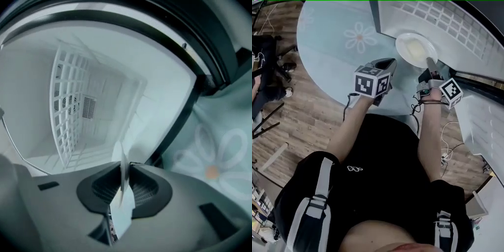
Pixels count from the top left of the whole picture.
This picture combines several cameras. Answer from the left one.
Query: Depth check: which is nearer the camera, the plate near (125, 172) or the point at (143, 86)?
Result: the plate near (125, 172)
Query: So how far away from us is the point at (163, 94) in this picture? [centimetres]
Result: 13.4 centimeters
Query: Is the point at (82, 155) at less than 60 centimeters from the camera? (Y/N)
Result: Y
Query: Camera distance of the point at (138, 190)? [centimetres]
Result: 8.6 centimeters
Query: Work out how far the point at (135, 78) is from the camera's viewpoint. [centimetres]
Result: 22.9 centimeters
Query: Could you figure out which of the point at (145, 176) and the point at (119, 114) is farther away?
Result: the point at (119, 114)
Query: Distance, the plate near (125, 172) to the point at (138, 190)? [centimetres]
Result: 3.3 centimeters
